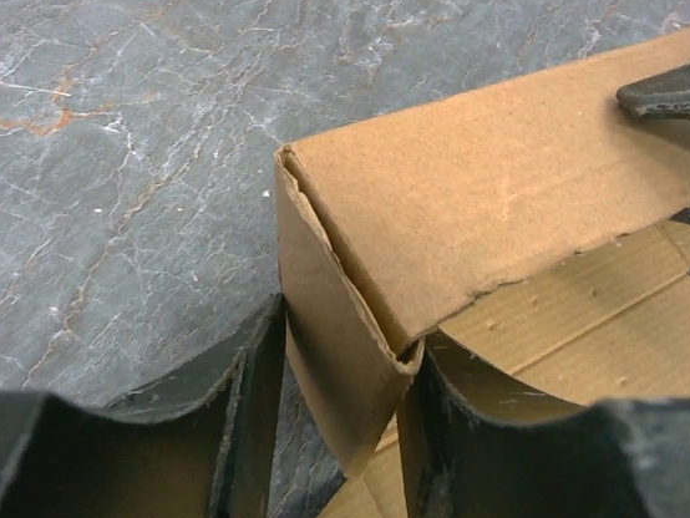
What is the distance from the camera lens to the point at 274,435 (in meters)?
0.12

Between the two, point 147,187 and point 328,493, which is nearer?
point 328,493

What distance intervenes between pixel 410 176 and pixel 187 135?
134mm

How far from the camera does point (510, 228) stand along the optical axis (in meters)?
0.09

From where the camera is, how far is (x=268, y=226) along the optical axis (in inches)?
7.50

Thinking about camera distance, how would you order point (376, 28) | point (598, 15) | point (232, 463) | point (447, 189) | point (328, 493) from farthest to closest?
point (598, 15), point (376, 28), point (328, 493), point (447, 189), point (232, 463)

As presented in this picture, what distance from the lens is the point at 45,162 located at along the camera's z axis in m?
0.18

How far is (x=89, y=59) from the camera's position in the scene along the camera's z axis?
0.21 meters

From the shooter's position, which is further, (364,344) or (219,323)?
(219,323)

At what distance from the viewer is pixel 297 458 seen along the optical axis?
15.8 cm

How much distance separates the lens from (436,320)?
81 mm

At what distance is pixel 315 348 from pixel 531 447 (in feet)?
0.27

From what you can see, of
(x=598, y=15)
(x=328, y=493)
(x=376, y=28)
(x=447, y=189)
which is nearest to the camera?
(x=447, y=189)

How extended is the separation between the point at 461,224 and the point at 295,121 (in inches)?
5.51

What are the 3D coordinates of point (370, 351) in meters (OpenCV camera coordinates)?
(0.005, 0.016, 0.087)

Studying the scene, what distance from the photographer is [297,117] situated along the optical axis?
0.21 meters

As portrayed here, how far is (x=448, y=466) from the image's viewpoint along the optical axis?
0.223 ft

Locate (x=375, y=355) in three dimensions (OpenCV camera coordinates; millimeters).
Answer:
(5, 17, 86)

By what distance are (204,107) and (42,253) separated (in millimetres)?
87

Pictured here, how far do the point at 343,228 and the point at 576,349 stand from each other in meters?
0.14

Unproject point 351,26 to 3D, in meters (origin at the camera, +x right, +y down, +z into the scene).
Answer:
(0.004, -0.118, 0.244)
